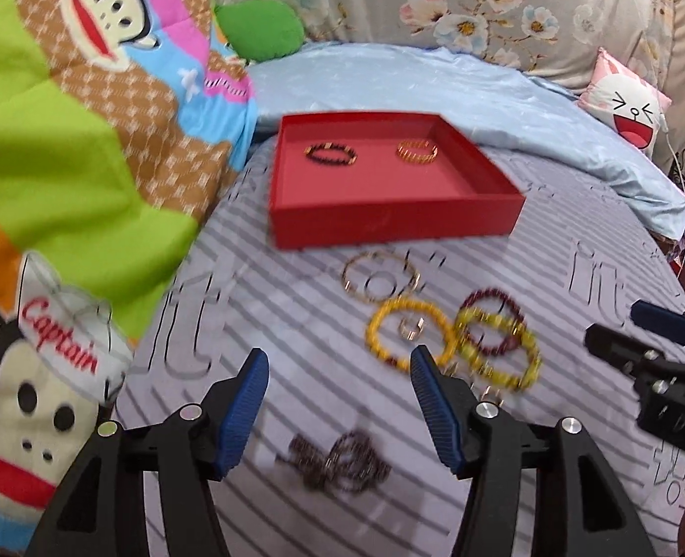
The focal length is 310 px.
depth to the spot at (100, 127) (inches) ... 7
depth to the spot at (194, 373) (inches) ... 7
shallower of the spot at (385, 76) and the spot at (478, 61) ... spot at (385, 76)
camera range to the spot at (434, 286) (inches) ... 10
